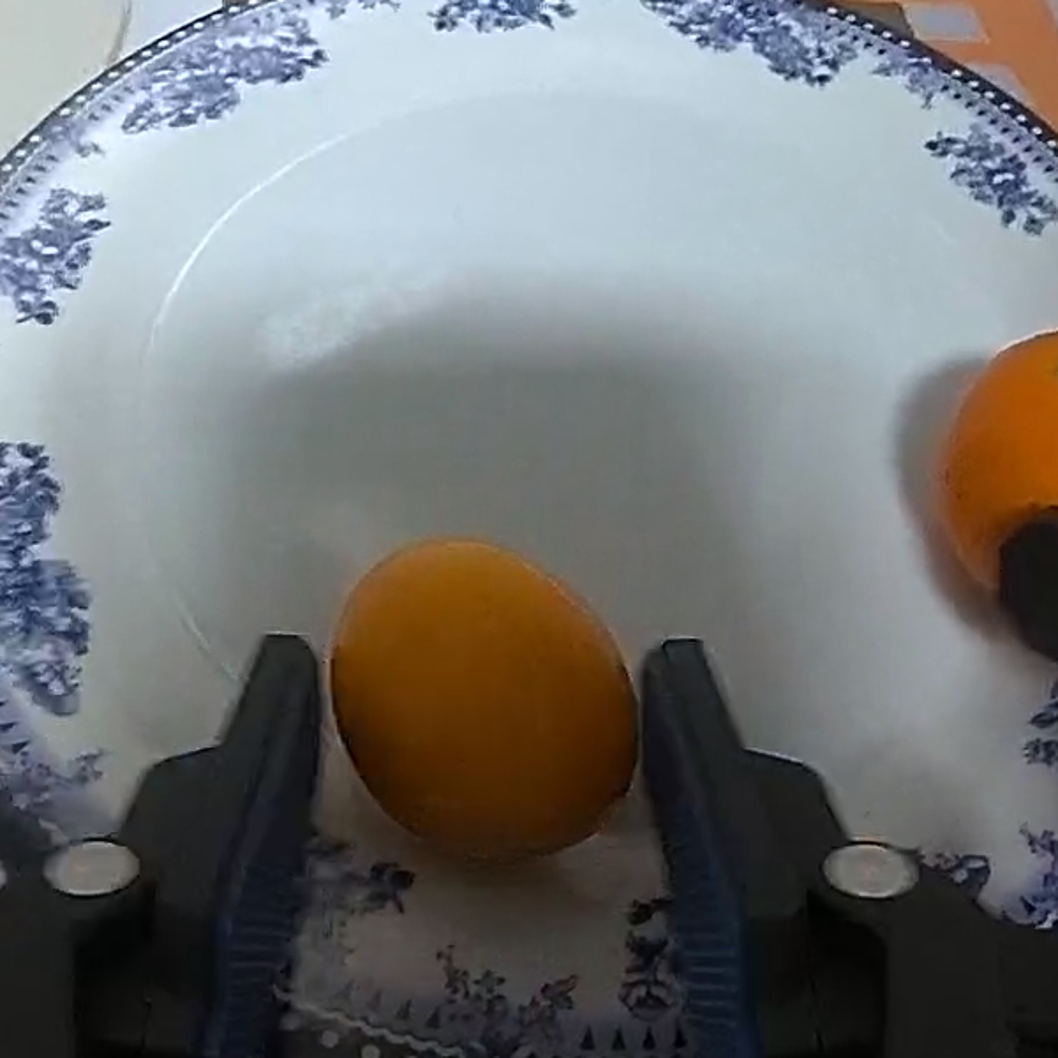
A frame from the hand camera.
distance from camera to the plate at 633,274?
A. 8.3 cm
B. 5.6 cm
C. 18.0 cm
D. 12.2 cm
C.
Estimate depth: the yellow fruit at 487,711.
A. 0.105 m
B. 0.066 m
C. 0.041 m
A.
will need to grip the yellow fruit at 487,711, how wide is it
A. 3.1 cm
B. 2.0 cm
A.
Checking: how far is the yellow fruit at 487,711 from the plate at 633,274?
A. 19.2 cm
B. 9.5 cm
B.
